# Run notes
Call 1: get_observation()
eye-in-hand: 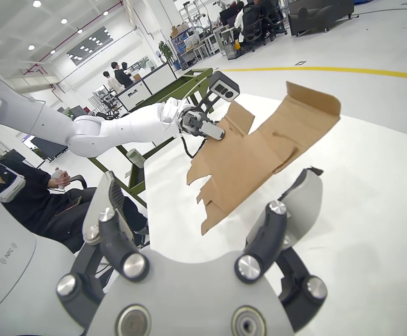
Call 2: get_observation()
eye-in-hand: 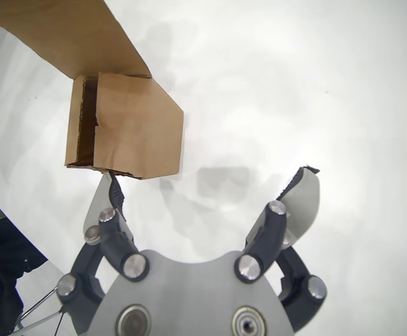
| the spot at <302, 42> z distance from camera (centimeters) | 17 |
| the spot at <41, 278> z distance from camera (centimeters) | 100 |
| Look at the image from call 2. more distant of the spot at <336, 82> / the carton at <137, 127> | spot at <336, 82> |
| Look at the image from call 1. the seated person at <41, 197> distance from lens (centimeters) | 82 |
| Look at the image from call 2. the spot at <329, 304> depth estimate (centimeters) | 16 |
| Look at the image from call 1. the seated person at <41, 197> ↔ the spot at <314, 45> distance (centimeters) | 401 |
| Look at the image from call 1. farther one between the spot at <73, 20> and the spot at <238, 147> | spot at <73, 20> |
